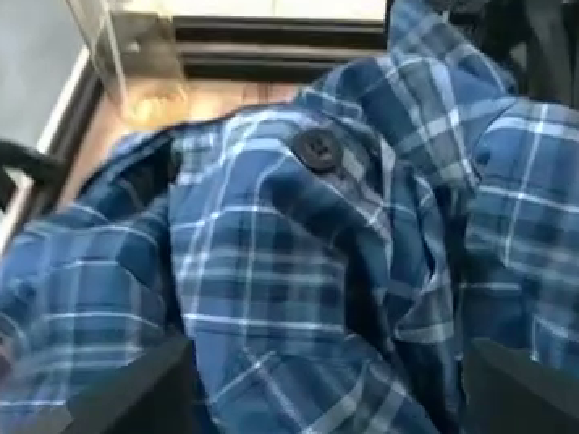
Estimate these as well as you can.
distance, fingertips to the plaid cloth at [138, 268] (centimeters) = 15
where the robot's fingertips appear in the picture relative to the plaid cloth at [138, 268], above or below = below
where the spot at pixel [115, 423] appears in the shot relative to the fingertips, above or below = below
